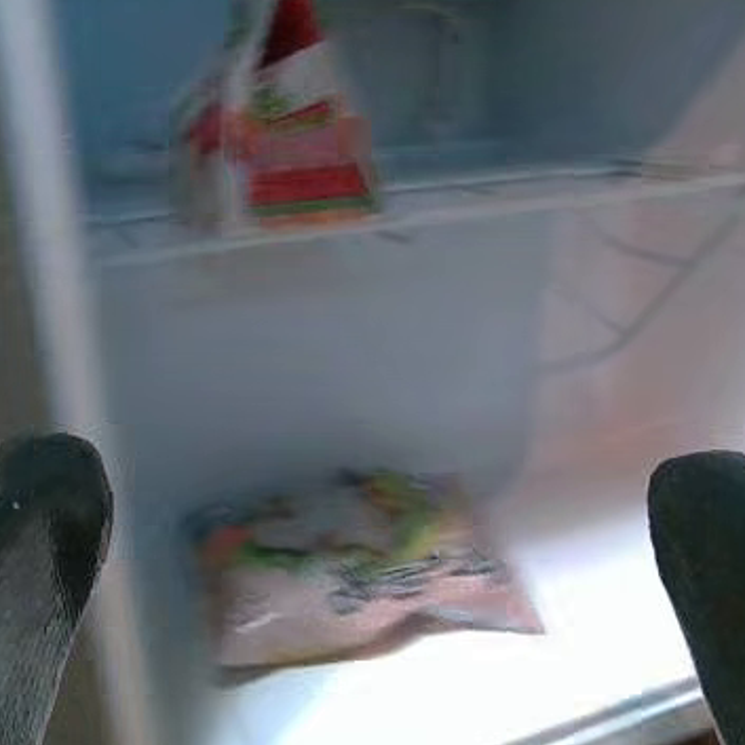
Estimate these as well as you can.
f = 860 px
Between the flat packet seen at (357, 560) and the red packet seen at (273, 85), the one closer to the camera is the red packet.
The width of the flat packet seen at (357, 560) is 14.7 centimeters.
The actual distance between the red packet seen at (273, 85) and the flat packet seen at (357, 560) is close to 21.9 centimeters.
